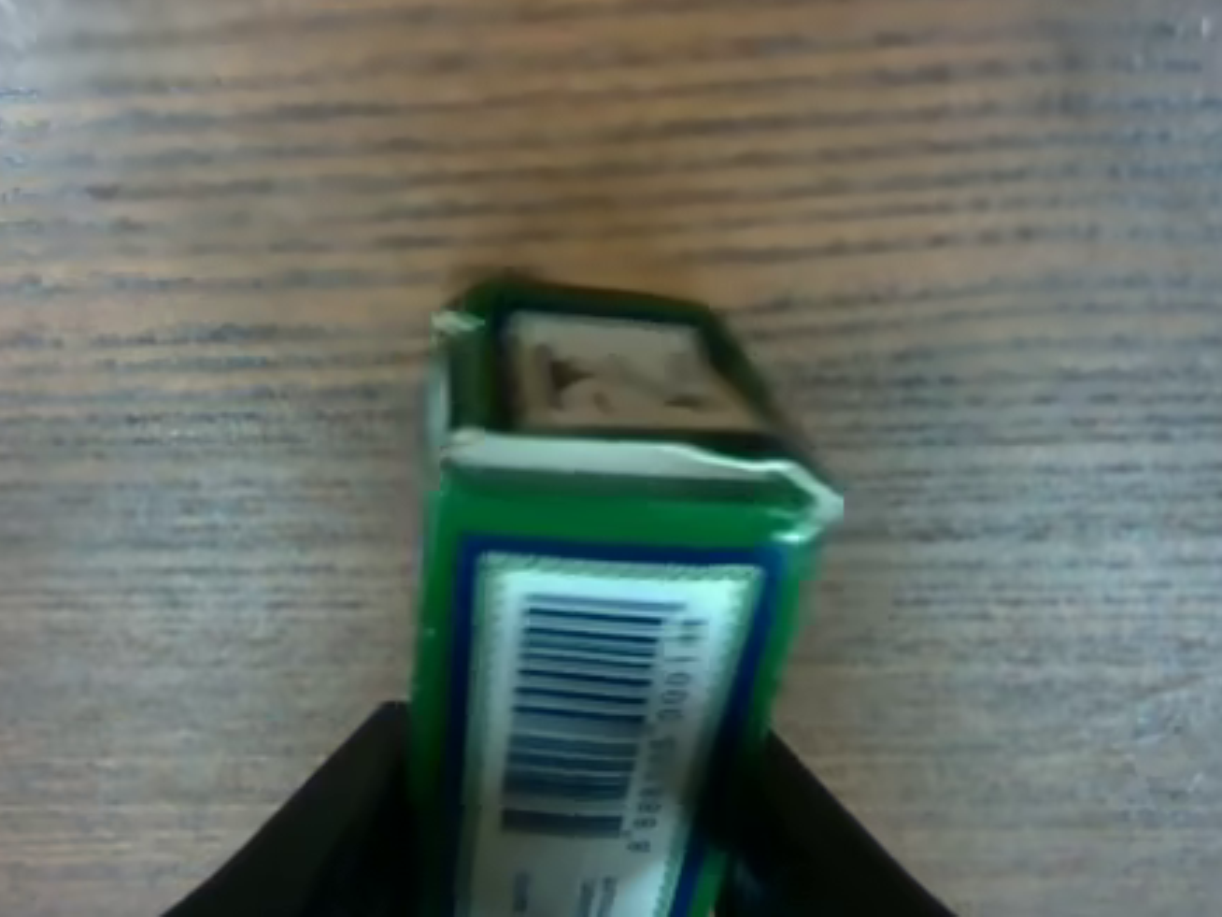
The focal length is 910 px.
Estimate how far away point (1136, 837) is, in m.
0.116
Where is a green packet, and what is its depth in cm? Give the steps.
Pixel: (634, 506)
Edge pixels: (423, 594), (796, 613)
Size in the image = √((796 − 423)² + (613 − 594)²) = 373 px
Real size ≈ 2.6 cm
Distance from the camera = focal length × real size ÷ size in the image = 910 × 2.6 ÷ 373 = 6.3 cm
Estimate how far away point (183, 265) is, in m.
0.082
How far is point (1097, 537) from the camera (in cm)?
9.5
